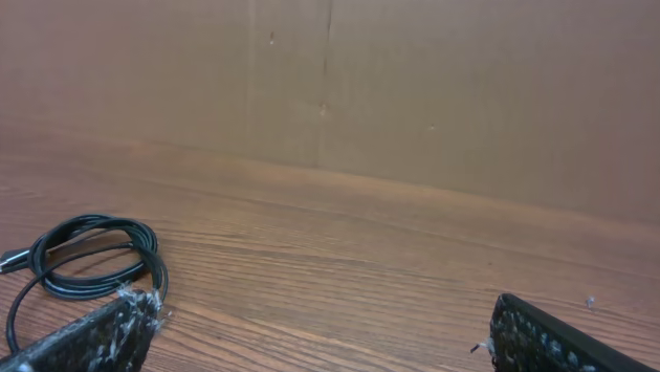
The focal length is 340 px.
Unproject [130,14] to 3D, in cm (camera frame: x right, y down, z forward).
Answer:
(-36.9, -31.8, 61.9)

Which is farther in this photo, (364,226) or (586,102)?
(586,102)

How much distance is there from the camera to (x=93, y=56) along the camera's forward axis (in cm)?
66.7

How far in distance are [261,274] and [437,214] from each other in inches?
11.40

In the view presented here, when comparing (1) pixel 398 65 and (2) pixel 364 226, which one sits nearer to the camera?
(2) pixel 364 226

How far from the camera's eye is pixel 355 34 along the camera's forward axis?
550 millimetres

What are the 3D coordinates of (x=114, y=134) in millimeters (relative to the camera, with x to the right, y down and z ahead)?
(-467, -111, 728)

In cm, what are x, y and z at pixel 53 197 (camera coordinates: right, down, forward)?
(-40.0, 1.7, 48.5)

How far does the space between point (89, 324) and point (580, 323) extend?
16.68 inches

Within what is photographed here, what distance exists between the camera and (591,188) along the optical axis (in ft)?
1.830

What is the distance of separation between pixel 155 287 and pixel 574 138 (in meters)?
0.622

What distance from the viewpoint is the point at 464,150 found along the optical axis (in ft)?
1.906

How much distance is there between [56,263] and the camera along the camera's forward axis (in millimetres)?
346

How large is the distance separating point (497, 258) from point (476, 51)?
12.31 inches

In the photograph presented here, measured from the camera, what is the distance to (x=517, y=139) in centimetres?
55.6

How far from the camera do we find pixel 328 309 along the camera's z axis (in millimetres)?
336

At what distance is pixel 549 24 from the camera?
1.604ft

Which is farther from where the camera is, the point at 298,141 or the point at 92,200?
the point at 298,141

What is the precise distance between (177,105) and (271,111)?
19.9cm

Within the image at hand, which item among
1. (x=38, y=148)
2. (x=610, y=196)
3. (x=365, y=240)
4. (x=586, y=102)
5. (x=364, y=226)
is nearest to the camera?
(x=365, y=240)

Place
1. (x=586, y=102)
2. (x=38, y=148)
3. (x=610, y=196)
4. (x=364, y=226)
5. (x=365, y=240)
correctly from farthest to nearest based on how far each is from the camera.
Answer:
(x=38, y=148), (x=610, y=196), (x=586, y=102), (x=364, y=226), (x=365, y=240)

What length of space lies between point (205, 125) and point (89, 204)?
10.36 inches

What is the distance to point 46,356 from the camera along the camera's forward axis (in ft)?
0.198
